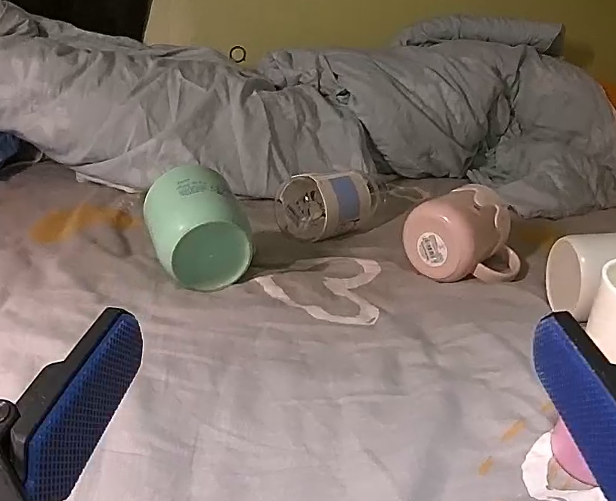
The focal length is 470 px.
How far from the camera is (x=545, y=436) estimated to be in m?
0.222

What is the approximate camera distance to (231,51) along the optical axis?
1004 millimetres

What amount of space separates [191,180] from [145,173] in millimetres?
227

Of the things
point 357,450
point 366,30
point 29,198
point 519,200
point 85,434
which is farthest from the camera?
point 366,30

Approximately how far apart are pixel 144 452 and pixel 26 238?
12.88 inches

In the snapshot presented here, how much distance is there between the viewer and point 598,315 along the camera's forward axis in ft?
0.597

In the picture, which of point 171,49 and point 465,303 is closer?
point 465,303

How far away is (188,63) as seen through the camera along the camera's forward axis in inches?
26.37

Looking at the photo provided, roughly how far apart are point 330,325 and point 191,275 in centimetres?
12.3

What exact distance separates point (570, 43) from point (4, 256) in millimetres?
1351

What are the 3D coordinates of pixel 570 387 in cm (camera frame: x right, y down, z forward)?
(5.7, 3.3, 8.9)

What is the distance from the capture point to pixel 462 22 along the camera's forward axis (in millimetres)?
871

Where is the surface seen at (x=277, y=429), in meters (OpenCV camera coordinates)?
(-0.016, 0.094, 0.230)

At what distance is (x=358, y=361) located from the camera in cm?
30.3

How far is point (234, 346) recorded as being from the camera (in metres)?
0.304

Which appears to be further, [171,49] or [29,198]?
[171,49]

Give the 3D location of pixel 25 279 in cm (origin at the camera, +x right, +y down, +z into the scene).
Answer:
(-23.3, 3.2, 33.5)

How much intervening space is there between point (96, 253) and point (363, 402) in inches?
11.14

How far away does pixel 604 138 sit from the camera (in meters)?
0.797

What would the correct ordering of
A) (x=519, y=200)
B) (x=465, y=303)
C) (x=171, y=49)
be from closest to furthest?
(x=465, y=303) < (x=519, y=200) < (x=171, y=49)

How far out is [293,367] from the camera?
0.950ft

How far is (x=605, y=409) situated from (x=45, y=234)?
0.496m

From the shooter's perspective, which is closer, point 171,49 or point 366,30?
point 171,49
